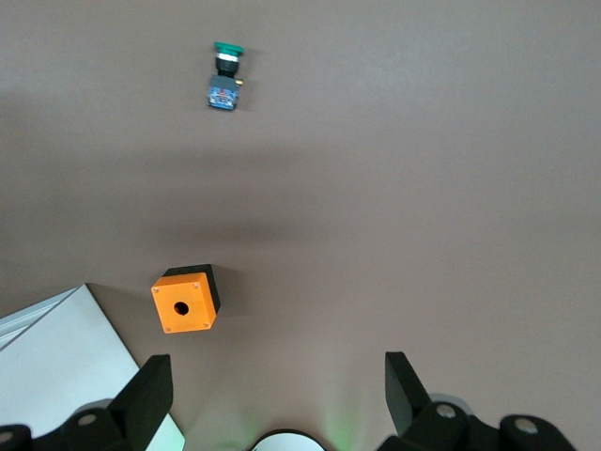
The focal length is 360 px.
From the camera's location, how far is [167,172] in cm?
52.4

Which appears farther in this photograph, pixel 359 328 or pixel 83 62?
pixel 359 328

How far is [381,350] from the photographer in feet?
2.00

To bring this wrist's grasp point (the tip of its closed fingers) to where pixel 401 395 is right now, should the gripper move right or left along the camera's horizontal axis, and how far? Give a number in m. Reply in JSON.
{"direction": "right", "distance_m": 0.044}

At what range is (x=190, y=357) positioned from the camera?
0.63 meters

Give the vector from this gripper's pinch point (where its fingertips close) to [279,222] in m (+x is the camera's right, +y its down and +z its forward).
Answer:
(-0.024, -0.067, 0.379)

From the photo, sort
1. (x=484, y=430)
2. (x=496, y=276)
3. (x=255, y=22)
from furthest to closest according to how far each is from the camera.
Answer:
(x=496, y=276)
(x=255, y=22)
(x=484, y=430)

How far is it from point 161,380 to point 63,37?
1.708ft

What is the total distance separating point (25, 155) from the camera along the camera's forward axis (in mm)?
522

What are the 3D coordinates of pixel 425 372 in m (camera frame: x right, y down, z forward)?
(0.212, 0.251, 0.622)

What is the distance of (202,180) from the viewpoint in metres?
0.53

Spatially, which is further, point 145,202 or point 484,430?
point 145,202

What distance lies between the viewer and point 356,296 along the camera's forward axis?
1.898 feet

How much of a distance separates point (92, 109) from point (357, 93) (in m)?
0.36

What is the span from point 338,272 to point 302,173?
16.4 cm

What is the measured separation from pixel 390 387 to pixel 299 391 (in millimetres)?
558

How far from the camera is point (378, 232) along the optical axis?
543mm

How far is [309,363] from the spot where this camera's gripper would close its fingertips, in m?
0.49

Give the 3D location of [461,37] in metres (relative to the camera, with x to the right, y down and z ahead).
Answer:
(0.201, -0.240, 0.456)

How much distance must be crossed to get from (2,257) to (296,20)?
22.75 inches

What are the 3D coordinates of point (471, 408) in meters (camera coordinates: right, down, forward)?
(0.302, 0.324, 0.644)

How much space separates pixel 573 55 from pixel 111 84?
60.4cm

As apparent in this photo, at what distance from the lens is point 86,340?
541mm

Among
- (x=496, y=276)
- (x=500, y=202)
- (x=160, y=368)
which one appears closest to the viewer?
(x=160, y=368)

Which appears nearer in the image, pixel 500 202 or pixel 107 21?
pixel 107 21

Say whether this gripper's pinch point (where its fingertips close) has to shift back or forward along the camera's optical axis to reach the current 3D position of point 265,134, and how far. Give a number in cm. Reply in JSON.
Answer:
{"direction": "forward", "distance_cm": 34.0}

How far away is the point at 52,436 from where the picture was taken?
0.10m
